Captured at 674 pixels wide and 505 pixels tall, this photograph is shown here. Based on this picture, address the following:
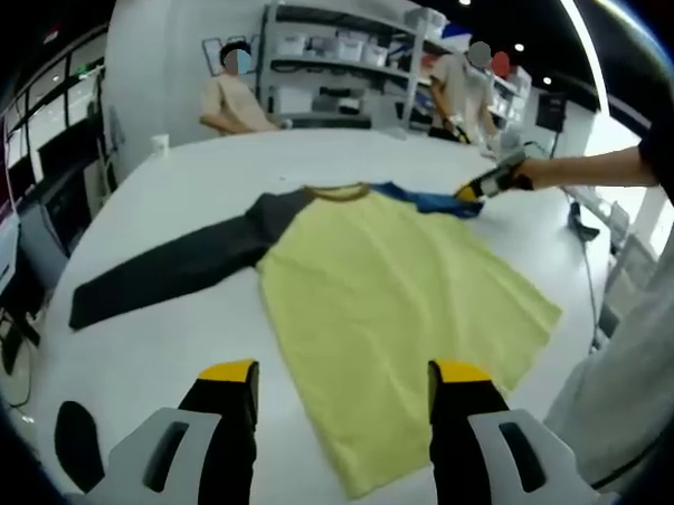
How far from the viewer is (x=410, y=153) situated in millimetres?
812

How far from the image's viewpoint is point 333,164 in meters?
0.59

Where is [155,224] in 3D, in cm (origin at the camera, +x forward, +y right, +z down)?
(33.5, -32.7, -5.3)

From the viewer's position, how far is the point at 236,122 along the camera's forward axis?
1263mm

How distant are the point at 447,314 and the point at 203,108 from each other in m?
1.60

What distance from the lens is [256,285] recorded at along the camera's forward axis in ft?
0.84

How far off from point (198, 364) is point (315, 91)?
9.512ft

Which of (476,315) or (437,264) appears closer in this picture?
(476,315)

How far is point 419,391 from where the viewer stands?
0.17 meters

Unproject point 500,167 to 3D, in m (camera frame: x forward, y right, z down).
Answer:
(0.377, 0.330, -0.177)

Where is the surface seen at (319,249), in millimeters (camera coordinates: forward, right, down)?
(309, -23, -4)

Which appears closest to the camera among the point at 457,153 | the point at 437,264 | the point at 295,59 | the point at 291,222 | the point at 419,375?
the point at 419,375

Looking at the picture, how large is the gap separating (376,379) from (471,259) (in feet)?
0.81

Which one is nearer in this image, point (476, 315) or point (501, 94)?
point (476, 315)

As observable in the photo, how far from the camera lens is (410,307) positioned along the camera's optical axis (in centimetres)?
24.8

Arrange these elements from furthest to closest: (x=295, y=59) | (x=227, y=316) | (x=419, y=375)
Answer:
(x=295, y=59)
(x=227, y=316)
(x=419, y=375)

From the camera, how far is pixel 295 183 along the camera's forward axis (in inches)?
18.91

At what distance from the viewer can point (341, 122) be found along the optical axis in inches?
88.56

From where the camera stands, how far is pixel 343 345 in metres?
0.21

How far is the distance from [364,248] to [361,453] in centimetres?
24.6

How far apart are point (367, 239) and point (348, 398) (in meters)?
0.22

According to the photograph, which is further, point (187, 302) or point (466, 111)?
point (466, 111)

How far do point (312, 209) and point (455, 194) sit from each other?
0.31 metres
